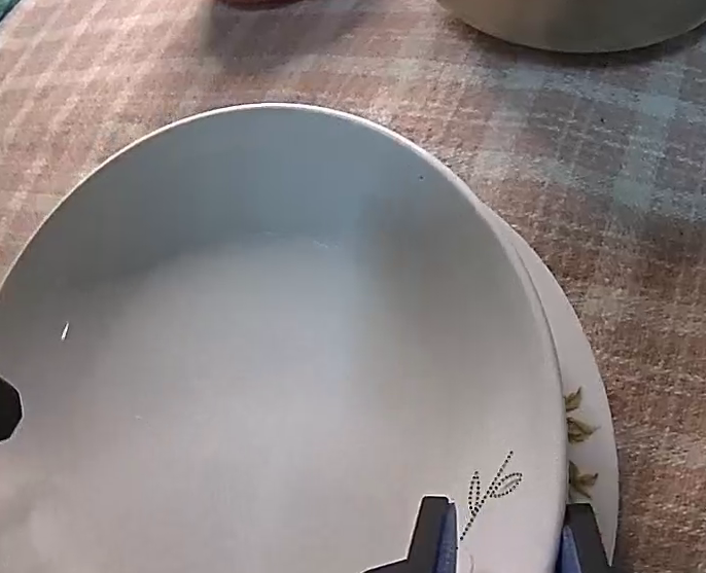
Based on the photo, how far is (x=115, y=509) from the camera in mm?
177

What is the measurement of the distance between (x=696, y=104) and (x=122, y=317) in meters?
0.206

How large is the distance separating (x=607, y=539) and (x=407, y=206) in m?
0.092

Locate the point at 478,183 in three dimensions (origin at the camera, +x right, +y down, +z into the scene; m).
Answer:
(0.041, -0.035, 0.208)

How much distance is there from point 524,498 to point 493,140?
5.32 inches

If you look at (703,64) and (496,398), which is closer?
(496,398)

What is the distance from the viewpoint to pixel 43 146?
1.017 ft

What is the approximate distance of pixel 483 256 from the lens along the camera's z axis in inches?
5.33

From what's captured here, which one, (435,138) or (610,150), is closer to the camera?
(610,150)

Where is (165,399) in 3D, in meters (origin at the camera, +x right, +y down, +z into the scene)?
(-0.059, 0.033, 0.187)

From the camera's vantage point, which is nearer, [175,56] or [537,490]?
[537,490]

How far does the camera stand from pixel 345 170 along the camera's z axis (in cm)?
16.2

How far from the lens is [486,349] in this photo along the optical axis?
0.448 feet

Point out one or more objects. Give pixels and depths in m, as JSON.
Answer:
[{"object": "white deep plate", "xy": [256, 408], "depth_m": 0.179}, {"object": "floral plate", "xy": [586, 429], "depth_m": 0.138}]

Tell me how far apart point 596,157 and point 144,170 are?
0.143 meters

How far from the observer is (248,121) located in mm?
169

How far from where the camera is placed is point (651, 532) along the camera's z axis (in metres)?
0.145

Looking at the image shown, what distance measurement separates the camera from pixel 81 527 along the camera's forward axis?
0.173 metres
